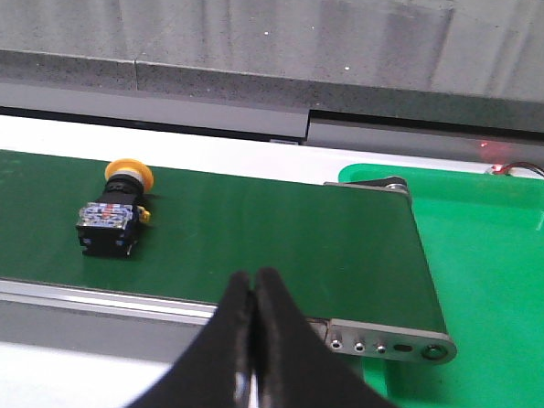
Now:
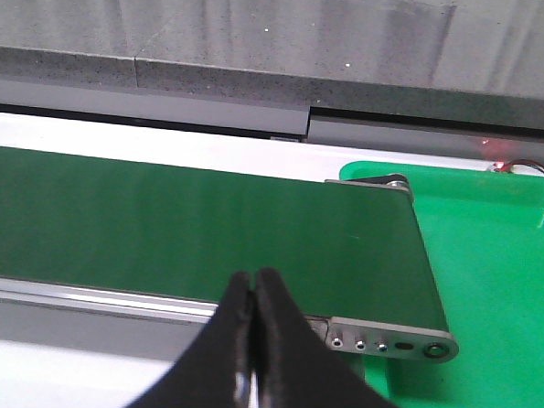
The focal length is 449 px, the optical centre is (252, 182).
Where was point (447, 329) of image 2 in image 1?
[445, 331]
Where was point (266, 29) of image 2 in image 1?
[266, 32]
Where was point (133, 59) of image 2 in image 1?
[134, 63]
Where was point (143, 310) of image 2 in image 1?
[142, 312]
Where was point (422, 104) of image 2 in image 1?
[421, 107]
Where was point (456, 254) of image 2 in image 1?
[455, 257]
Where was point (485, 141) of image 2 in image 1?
[483, 144]
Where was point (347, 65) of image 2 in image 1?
[347, 68]
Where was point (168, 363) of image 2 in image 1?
[168, 364]
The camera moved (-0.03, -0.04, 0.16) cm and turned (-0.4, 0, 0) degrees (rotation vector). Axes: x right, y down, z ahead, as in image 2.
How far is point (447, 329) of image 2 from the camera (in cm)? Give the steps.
In image 1: (445, 331)
Lens distortion: small
Without the rotation = (445, 331) rotated by (0.4, 0, 0) degrees = (445, 328)
Parallax in x = 445 - 447 = -2 px, too small to triangulate
Depth by eye ≈ 28.5 cm
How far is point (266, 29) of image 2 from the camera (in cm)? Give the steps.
In image 1: (266, 32)
Lens distortion: small
Without the rotation = (266, 32) rotated by (0.4, 0, 0) degrees = (266, 29)
Parallax in x = 266 - 266 = 0 px, too small to triangulate
Depth by eye ≈ 68.3 cm
